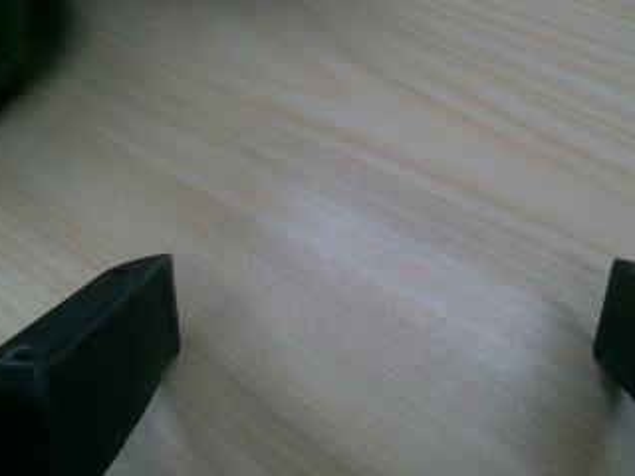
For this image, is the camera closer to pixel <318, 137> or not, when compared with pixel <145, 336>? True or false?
false
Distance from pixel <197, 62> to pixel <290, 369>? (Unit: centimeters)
10.2
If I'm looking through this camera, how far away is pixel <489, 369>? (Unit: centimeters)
9.3
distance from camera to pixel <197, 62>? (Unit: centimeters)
14.1
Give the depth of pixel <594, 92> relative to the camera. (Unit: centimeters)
12.8
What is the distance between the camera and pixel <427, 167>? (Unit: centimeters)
11.8
